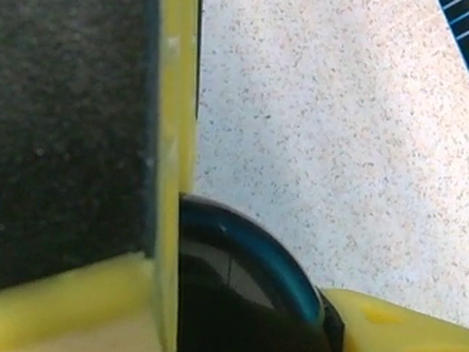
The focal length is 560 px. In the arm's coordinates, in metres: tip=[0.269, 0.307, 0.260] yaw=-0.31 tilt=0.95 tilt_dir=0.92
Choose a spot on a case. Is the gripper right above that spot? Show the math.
Case: at (252, 335)
Spot straight below the gripper: (162, 319)
Gap right in the picture ≈ -0.001 m
Gap up in the picture ≈ -0.003 m
Picture right, in the arm's axes = (cos(yaw), sin(yaw)) = (cos(-0.31), sin(-0.31)) = (0.952, -0.305)
Picture up, in the arm's axes = (-sin(yaw), cos(yaw)) = (0.305, 0.952)
Move = gap right * picture right + gap up * picture up = -0.001 * (0.952, -0.305) + (-0.003) * (0.305, 0.952) = (-0.002, -0.003) m
New position = tip + move = (0.269, 0.307) + (-0.002, -0.003) = (0.267, 0.304) m
Length of the move = sqrt((-0.002)^2 + (-0.003)^2) = 0.004 m
Lined up (within 0.02 m)? 0.004 < 0.02, so yes
